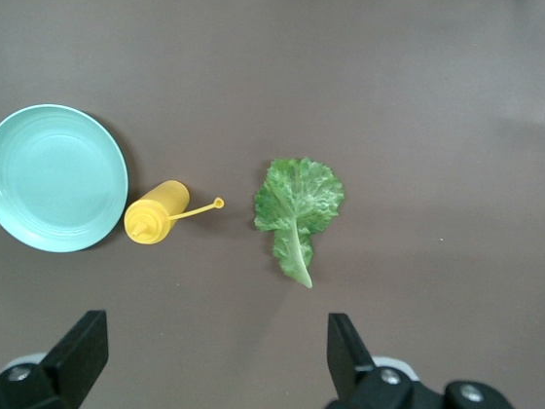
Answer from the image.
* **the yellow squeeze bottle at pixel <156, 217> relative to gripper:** Left: 7.8 cm / up: 0.1 cm / forward: 21.9 cm.
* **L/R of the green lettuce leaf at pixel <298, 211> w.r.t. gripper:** Right.
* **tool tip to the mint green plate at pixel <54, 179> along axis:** 36.2 cm.
